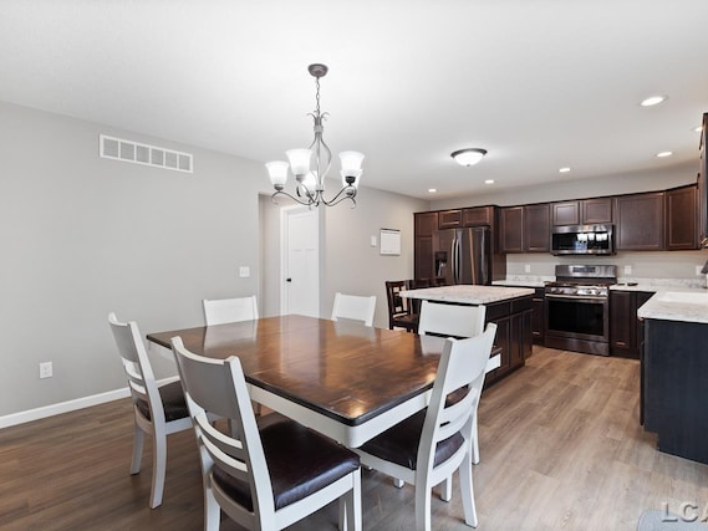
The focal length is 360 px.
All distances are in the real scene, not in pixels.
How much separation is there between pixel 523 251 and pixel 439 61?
4.13m

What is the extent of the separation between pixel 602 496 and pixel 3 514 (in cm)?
294

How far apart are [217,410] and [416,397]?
67 centimetres

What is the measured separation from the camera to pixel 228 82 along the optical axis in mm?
2356

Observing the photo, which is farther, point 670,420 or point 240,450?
point 670,420

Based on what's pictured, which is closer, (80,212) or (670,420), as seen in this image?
(670,420)

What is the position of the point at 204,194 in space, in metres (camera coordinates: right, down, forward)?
(-1.54, -0.73, 3.67)

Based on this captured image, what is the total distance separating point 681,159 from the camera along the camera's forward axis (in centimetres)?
419

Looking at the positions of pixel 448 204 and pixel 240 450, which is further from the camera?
pixel 448 204

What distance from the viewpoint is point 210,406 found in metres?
1.12

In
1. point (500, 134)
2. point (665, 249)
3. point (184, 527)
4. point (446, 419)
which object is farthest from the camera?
point (665, 249)

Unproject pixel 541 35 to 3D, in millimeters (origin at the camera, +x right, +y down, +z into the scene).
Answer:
(987, -1210, 1887)

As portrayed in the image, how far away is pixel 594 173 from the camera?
15.9 feet

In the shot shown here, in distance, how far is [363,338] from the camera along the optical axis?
205 cm

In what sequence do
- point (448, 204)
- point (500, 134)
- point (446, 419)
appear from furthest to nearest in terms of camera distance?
1. point (448, 204)
2. point (500, 134)
3. point (446, 419)

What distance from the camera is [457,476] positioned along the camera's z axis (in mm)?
2037

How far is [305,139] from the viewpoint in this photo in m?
3.46

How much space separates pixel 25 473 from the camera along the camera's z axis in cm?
202

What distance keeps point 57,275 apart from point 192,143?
65.2 inches

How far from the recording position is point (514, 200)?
19.3 feet

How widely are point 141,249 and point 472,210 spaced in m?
4.67

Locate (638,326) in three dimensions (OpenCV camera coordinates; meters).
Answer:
(3.33, 0.71, 4.20)

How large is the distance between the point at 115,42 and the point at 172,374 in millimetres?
2895
